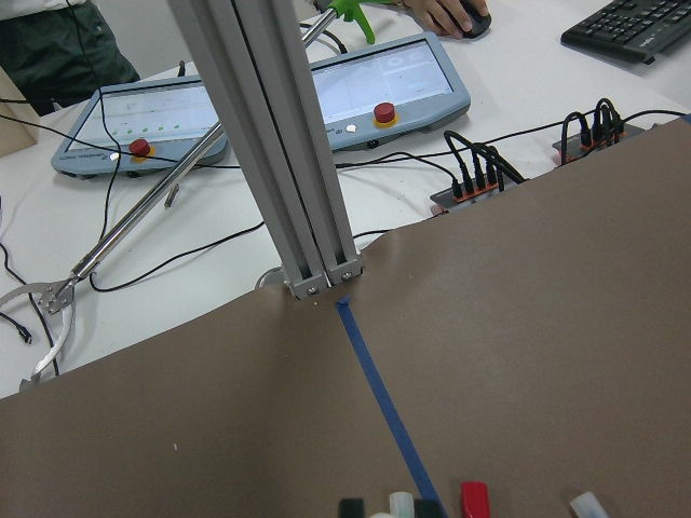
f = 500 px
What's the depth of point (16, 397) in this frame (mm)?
436
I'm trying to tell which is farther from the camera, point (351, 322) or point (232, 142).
point (351, 322)
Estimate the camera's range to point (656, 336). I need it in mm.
371
